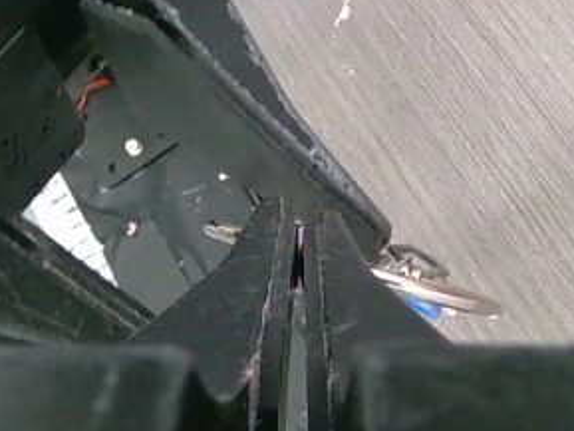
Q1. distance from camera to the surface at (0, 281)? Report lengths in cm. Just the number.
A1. 14.5

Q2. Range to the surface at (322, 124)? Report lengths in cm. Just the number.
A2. 48.2

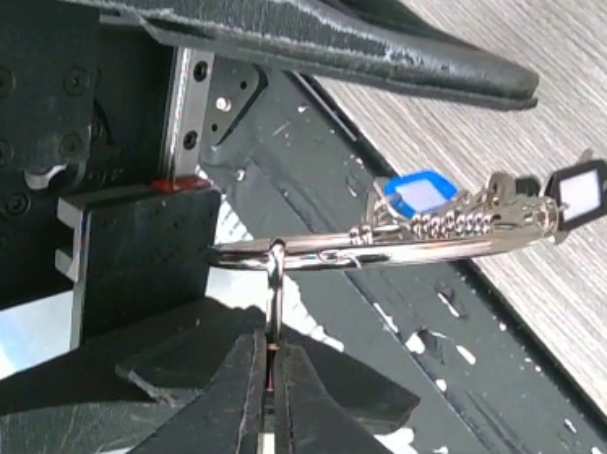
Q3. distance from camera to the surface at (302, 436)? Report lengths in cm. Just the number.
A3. 8.4

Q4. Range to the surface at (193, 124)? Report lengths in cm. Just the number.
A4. 18.0

